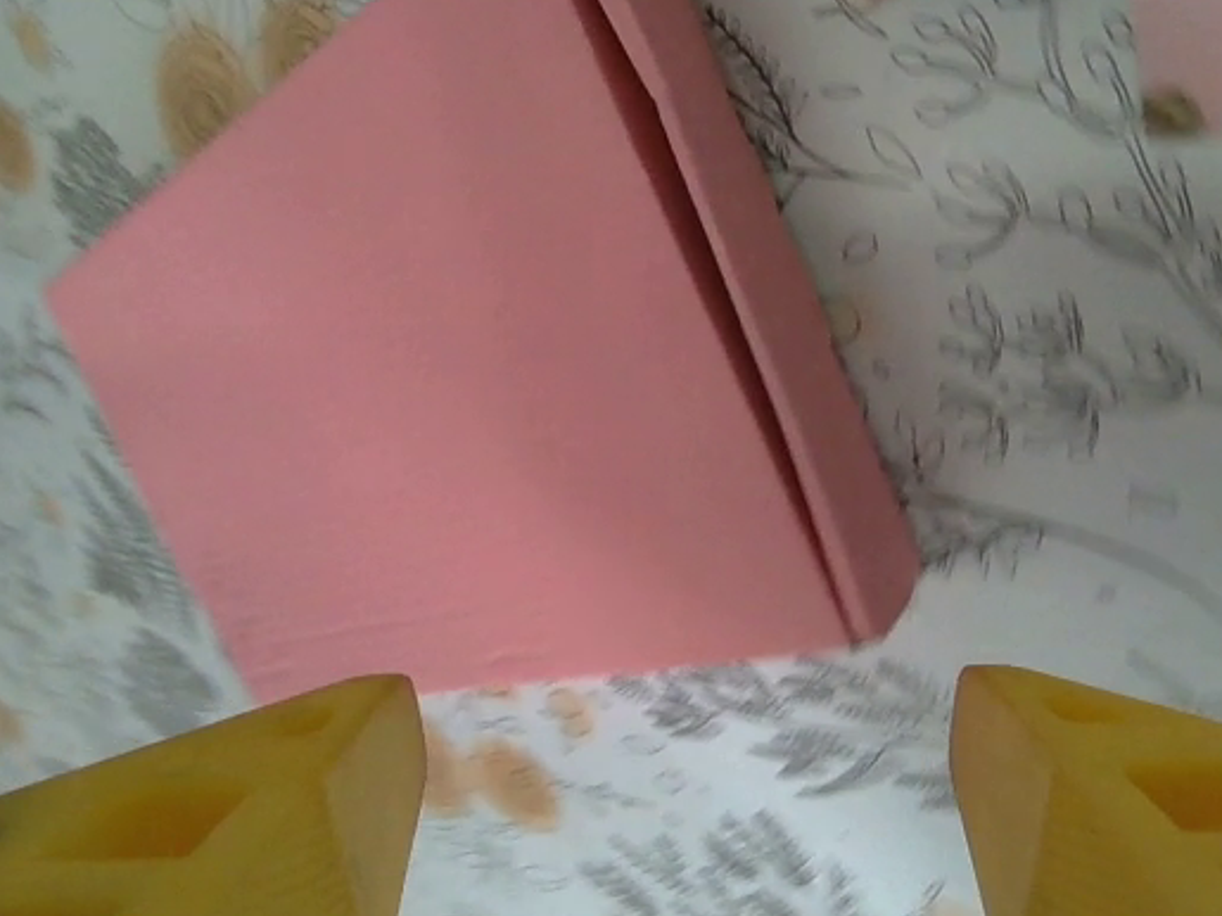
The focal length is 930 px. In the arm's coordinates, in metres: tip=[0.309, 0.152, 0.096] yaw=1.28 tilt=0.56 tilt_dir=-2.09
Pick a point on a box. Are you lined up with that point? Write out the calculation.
Box: at (454, 387)
Going straight down, the gripper lands at: (933, 432)
Gap right in the picture ≈ -0.083 m
Gap up in the picture ≈ 0.004 m
Picture right, in the arm's axes = (cos(yaw), sin(yaw)) = (cos(1.28), sin(1.28)) = (0.287, 0.958)
Picture up, in the arm's axes = (-sin(yaw), cos(yaw)) = (-0.958, 0.287)
Move = gap right × picture right + gap up × picture up = -0.083 × (0.287, 0.958) + 0.004 × (-0.958, 0.287) = (-0.028, -0.078) m
Goal = tip + move = (0.309, 0.152) + (-0.028, -0.078) = (0.281, 0.074) m
Length of the move = √((-0.028)² + (-0.078)²) = 0.083 m
Lined up (within 0.02 m)? 0.083 ≥ 0.02, so no
